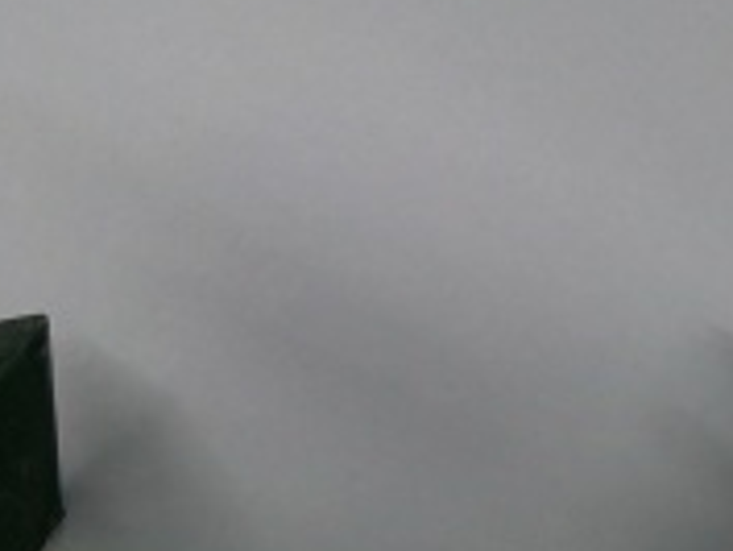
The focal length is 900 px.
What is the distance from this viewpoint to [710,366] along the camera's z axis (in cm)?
10.9

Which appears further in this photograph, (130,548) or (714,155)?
(714,155)

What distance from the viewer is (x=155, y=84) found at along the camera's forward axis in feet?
0.423

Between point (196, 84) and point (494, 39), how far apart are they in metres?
0.044

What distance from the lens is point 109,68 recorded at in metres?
0.130

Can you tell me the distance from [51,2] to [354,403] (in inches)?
3.17

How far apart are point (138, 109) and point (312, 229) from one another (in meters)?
0.032

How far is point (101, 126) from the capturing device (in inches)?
4.91

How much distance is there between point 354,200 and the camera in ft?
0.393

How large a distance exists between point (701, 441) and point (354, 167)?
0.182 feet

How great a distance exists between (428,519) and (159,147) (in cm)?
6.2

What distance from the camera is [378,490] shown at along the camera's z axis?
10.0cm

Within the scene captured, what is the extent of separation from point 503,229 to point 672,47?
4.3 cm

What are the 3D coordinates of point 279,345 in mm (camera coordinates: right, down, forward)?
(-11, 9, 108)

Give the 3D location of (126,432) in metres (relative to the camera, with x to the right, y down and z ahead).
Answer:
(-0.028, 0.018, 0.102)

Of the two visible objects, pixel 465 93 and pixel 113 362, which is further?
pixel 465 93

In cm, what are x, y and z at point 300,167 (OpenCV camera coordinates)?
(-0.9, -1.5, 12.2)

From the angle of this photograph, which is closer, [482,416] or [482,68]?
[482,416]

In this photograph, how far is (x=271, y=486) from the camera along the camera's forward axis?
10.0 centimetres

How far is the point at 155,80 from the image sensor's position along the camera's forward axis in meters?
0.129

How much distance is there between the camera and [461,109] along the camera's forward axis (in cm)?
12.8
